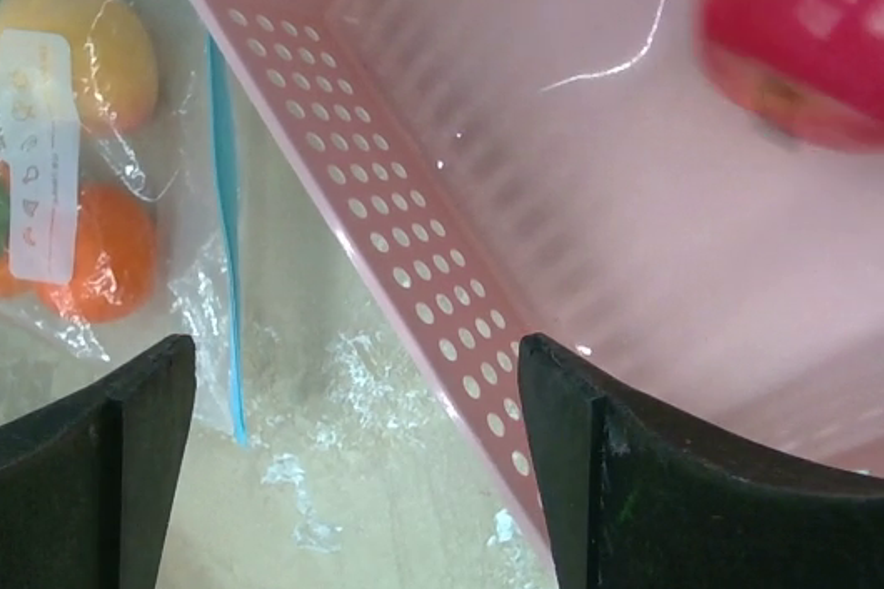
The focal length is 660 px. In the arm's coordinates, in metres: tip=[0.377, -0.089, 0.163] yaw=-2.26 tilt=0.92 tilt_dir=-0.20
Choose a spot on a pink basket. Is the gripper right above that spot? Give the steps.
Pink basket: at (367, 204)
Spot straight below the gripper: (540, 281)
Error right in the picture ≈ -0.046 m
Error up in the picture ≈ 0.032 m
Picture right, in the arm's axes = (cos(yaw), sin(yaw)) = (cos(-2.26), sin(-2.26)) = (-0.636, -0.772)
Picture up, in the arm's axes = (-sin(yaw), cos(yaw)) = (0.772, -0.636)
Move = error right × picture right + error up × picture up = -0.046 × (-0.636, -0.772) + 0.032 × (0.772, -0.636) = (0.054, 0.015) m
Goal = tip + move = (0.377, -0.089) + (0.054, 0.015) = (0.431, -0.074) m
Length of the move = √(0.054² + 0.015²) = 0.056 m
Lined up (within 0.02 m)? 0.056 ≥ 0.02, so no
